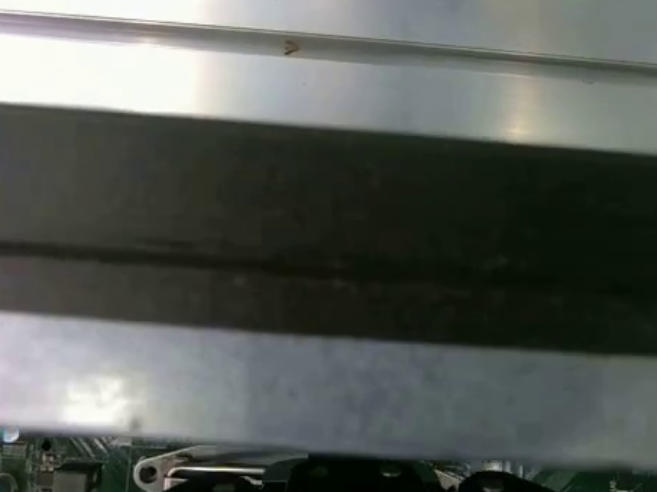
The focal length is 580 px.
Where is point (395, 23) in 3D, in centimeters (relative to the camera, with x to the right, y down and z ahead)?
(2.5, -8.4, 21.3)

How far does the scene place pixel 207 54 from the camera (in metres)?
0.208

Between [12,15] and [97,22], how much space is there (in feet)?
0.103

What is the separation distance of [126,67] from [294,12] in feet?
0.215

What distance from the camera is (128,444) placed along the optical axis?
0.595 ft

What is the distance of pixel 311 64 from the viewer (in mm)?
211

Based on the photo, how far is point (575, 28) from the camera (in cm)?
21.8

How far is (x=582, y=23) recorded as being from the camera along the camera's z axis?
0.717ft

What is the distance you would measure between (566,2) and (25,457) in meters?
0.248

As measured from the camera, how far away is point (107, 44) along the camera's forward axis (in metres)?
0.204

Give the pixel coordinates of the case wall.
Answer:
(308, 235)

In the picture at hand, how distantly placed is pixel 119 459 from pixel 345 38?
0.538 ft

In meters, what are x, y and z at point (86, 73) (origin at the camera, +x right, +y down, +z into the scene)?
(-0.089, -0.063, 0.203)

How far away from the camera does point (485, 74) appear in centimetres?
21.6

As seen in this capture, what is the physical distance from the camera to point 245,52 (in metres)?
0.210
